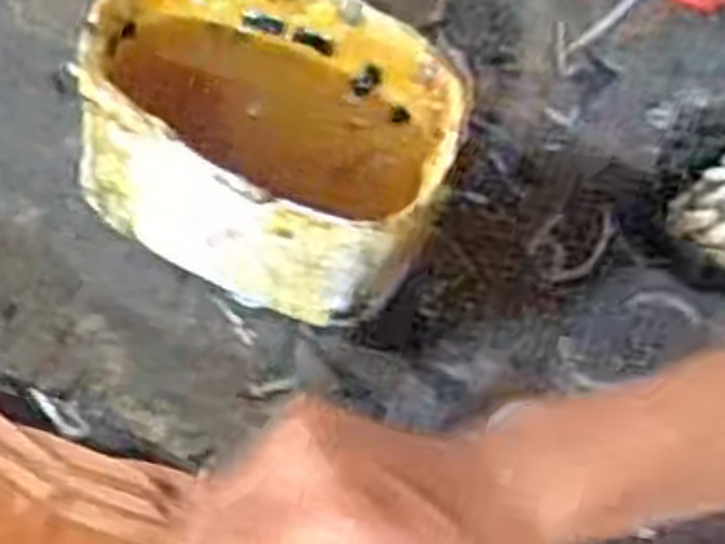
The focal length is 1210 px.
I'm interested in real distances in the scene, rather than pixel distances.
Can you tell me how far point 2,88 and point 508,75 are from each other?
31.6 cm

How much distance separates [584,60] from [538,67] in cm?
2.9

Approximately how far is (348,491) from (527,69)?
0.485 m

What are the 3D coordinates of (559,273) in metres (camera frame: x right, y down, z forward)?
(0.109, 0.003, 0.747)

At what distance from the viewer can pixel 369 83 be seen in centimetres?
68.5

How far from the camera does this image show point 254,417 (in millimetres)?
679

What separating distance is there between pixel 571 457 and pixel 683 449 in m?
0.036

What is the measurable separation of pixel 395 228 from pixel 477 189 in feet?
0.567

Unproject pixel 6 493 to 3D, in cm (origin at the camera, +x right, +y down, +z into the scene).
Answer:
(-15.5, 9.7, 51.0)

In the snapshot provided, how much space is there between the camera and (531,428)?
43.1 cm

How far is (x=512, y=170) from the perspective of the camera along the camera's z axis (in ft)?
2.551

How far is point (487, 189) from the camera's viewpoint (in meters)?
0.769

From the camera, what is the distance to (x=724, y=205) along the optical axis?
772 mm

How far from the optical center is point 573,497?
0.421m

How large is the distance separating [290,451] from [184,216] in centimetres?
26.8

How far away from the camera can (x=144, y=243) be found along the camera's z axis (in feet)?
2.248

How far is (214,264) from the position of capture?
0.673 meters

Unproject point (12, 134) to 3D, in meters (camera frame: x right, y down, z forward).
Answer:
(-0.214, -0.087, 0.733)
